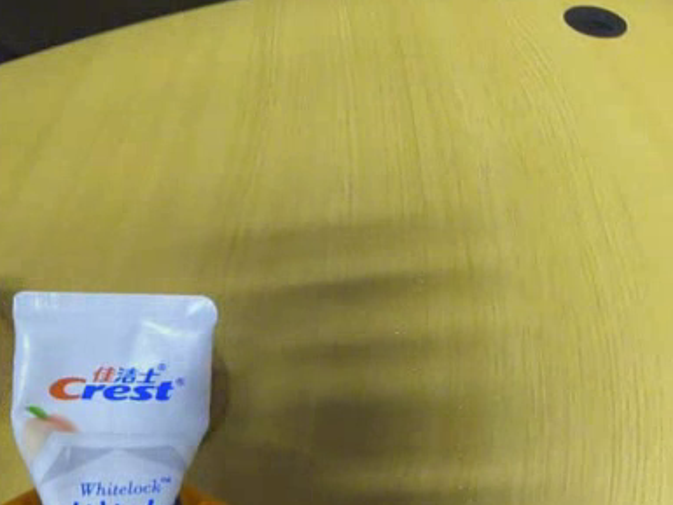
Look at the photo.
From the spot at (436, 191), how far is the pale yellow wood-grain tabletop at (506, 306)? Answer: Estimated: 9.2 cm.
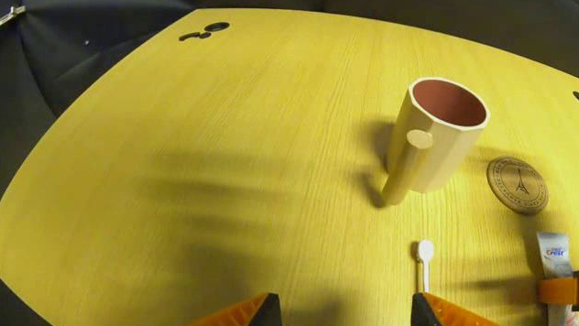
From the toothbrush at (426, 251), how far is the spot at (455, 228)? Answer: Estimated: 4.8 cm.
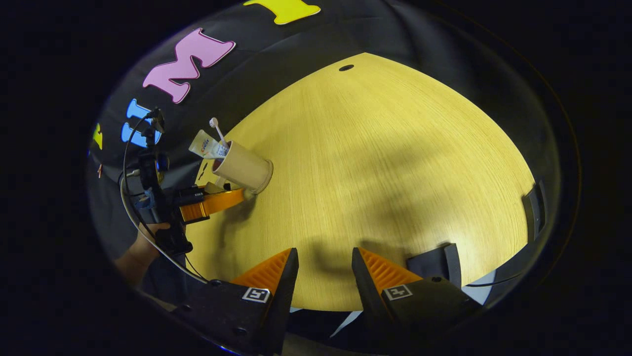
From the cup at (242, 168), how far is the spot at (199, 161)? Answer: Estimated: 79.5 cm.
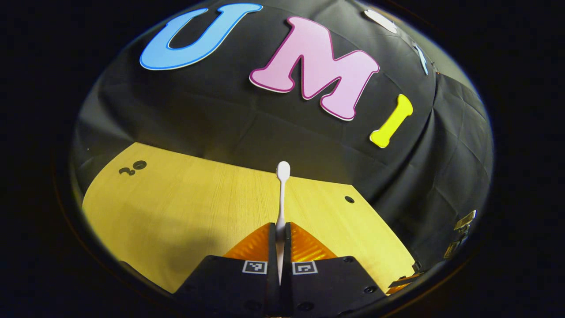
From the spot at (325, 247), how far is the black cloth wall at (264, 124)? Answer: Estimated: 38.5 cm.
